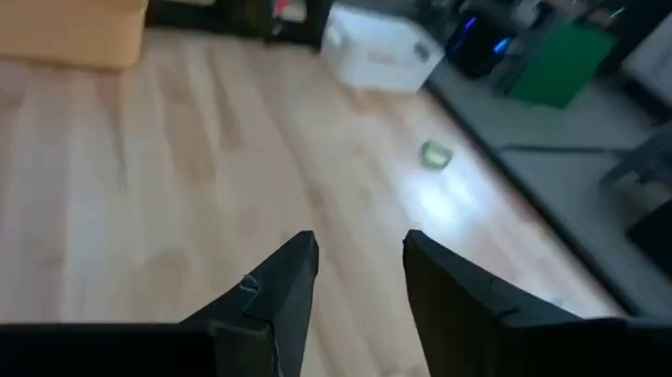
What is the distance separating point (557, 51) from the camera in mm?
3034

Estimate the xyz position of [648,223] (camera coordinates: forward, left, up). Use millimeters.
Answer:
(2163, -1879, -209)

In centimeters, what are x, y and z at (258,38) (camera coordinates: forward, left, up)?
(63.7, 13.8, 26.9)

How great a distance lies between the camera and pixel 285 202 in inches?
15.56

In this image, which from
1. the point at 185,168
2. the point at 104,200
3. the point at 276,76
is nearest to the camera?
the point at 104,200

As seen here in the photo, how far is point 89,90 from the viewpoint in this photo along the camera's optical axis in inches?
16.21

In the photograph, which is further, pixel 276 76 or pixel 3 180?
pixel 276 76

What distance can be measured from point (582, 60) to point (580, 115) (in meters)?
0.678

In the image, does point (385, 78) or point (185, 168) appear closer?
point (185, 168)

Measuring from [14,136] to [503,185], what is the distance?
24.53 inches

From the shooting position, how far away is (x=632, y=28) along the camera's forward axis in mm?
3898

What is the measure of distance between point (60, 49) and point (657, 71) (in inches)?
211.72

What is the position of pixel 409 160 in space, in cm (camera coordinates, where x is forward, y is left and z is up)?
(53.5, -10.9, 4.2)

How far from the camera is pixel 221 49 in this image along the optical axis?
22.75 inches

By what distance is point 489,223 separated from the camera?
491 mm

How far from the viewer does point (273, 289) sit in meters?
0.068

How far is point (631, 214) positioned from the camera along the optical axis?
2491 millimetres

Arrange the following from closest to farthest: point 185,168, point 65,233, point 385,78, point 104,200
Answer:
point 65,233 → point 104,200 → point 185,168 → point 385,78

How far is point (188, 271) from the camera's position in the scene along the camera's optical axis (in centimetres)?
30.4

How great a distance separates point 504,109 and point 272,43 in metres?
2.903

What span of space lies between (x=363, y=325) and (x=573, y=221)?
2343 mm

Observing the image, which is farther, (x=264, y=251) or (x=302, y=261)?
(x=264, y=251)

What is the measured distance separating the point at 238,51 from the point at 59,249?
420mm
